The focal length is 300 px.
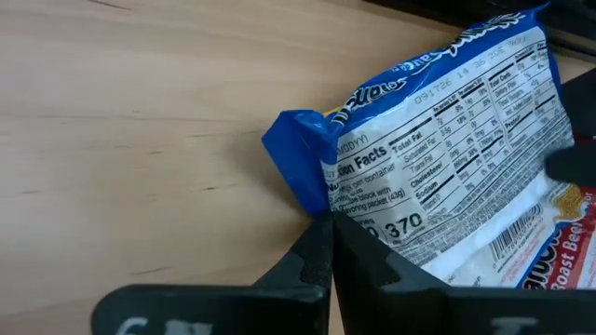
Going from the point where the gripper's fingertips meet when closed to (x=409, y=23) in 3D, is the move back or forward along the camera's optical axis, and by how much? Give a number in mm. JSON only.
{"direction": "forward", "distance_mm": 26}

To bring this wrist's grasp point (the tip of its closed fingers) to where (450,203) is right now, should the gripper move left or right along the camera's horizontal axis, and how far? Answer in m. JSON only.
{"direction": "right", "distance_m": 0.047}

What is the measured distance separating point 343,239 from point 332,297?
1.66 inches

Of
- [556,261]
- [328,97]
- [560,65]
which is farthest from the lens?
[560,65]

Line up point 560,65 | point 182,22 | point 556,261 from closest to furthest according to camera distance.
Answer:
point 182,22
point 556,261
point 560,65

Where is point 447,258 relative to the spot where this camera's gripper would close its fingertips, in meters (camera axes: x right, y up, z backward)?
(0.045, -0.014, -0.004)

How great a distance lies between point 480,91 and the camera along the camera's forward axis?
12.1 cm

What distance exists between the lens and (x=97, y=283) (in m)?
0.080

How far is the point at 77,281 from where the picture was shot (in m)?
0.078

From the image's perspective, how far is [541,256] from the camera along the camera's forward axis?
0.140m

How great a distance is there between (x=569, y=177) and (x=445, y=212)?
68mm

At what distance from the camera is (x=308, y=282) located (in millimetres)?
59

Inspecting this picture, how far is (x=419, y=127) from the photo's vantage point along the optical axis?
0.108 meters

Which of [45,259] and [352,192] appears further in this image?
[352,192]

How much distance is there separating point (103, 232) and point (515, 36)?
0.557ft

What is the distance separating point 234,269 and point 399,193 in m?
0.061

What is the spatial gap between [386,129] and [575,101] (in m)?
0.124

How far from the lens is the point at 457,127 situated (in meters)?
0.116

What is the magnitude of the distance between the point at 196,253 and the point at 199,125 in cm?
4.0

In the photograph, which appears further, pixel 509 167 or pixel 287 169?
pixel 509 167

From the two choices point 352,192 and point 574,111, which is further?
point 574,111

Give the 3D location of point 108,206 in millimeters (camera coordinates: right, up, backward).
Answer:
(-53, -10, -82)

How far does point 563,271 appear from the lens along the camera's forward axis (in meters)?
0.143

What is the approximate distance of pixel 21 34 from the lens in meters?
0.074

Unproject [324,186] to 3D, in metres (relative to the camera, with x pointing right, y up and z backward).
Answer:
(0.008, -0.005, -0.098)

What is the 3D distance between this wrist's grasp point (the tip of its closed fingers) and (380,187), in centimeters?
2.3

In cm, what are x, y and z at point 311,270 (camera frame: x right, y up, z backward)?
(0.2, -2.1, -6.4)
